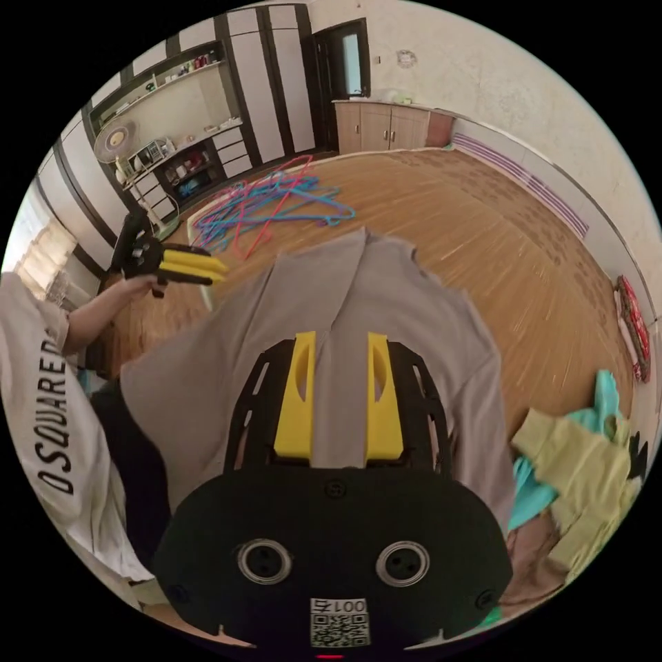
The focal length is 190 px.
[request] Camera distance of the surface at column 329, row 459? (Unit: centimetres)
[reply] 24.3 centimetres.
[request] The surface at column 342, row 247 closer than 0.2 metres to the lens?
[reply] No.
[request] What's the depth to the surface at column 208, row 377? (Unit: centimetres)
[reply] 28.5 centimetres.
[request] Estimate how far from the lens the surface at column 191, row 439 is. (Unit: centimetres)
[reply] 24.4 centimetres.
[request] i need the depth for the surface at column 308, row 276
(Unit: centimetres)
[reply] 36.2 centimetres.
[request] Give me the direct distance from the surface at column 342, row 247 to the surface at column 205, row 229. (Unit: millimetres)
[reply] 488 millimetres.
